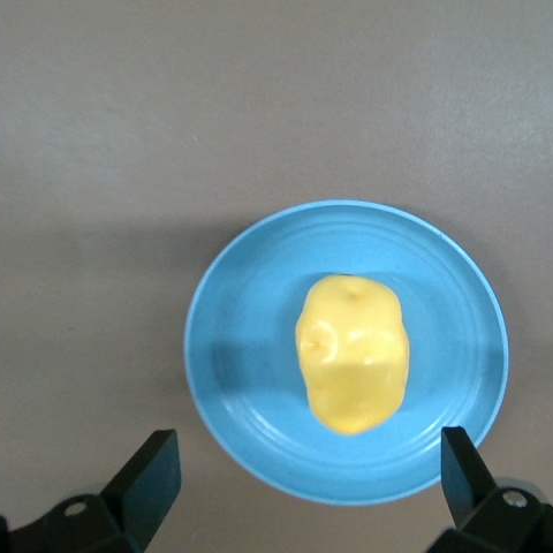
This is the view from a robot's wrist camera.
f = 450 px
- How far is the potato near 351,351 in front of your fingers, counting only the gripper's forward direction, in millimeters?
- 74 millimeters.
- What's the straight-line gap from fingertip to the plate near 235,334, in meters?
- 0.141 meters.
